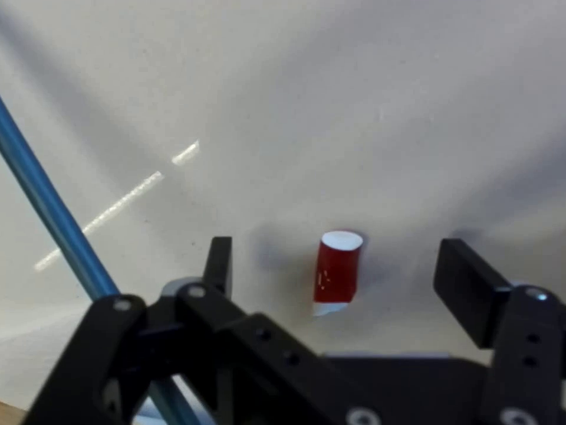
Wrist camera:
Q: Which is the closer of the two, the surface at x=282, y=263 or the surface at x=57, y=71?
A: That's the surface at x=57, y=71.
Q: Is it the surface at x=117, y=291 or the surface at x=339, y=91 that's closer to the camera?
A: The surface at x=117, y=291 is nearer.
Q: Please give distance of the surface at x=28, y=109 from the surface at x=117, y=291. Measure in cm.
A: About 8.2 cm.
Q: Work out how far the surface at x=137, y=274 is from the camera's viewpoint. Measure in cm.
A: Looks like 18.9 cm.
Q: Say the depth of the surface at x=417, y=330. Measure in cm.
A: It's roughly 20.1 cm from the lens.
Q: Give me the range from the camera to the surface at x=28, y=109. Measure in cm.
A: 15.7 cm, roughly.
